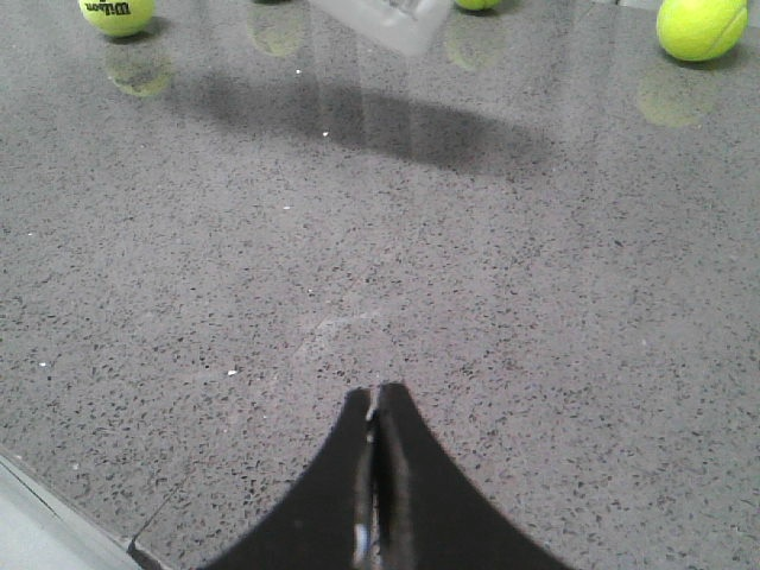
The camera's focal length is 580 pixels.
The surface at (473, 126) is 0.0 in above the work surface.
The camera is 9.7 in above the work surface.
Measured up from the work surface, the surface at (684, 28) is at 1.3 in.
